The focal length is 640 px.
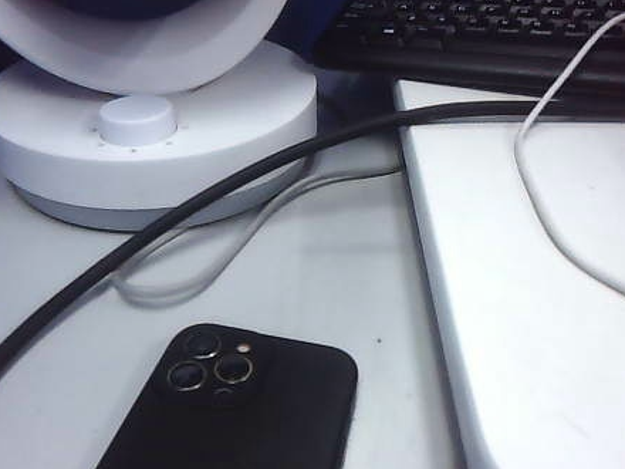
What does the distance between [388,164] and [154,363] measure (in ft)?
0.663

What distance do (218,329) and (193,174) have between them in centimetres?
9.7

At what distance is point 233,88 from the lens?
390 millimetres

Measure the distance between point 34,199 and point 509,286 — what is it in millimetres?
258

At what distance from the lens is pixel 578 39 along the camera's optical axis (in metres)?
0.382

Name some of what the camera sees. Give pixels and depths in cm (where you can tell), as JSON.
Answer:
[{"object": "black keyboard", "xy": [507, 23], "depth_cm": 40.6}, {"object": "raised white slab", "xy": [564, 387], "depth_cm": 20.1}, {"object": "black phone", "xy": [239, 444], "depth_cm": 22.3}, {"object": "thick black cable", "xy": [83, 279]}, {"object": "thin white cord", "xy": [551, 235]}, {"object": "white fan", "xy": [145, 115], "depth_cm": 33.9}]

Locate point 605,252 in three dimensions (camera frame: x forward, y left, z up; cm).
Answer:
(25.7, -11.5, -0.7)

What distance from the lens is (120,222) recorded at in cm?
34.5

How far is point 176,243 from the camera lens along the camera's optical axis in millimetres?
343

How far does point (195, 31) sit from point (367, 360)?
0.727 ft

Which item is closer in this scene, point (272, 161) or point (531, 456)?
point (531, 456)

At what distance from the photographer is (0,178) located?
0.397m

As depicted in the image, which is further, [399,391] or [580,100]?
[580,100]

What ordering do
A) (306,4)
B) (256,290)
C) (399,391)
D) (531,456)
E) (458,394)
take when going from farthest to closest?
1. (306,4)
2. (256,290)
3. (399,391)
4. (458,394)
5. (531,456)

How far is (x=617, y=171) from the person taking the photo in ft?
1.012

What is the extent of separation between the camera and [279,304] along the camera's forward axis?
0.992ft

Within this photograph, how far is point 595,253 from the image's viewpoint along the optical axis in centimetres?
25.7

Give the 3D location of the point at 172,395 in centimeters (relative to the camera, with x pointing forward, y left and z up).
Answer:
(24.1, 5.3, -6.1)
